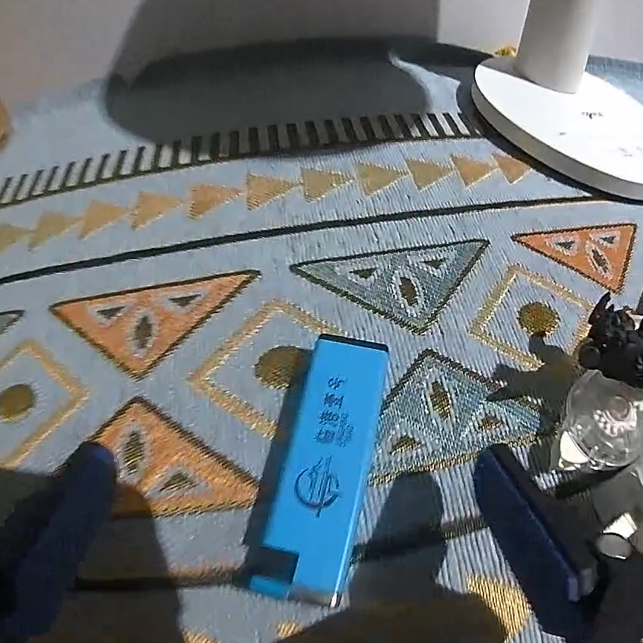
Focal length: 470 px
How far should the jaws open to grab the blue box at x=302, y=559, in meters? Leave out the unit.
0.023
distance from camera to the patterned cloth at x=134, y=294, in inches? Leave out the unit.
6.9
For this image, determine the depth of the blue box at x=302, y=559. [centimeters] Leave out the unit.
10.7
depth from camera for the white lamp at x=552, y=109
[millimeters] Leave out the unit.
231
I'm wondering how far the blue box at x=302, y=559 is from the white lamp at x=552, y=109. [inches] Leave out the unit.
10.7
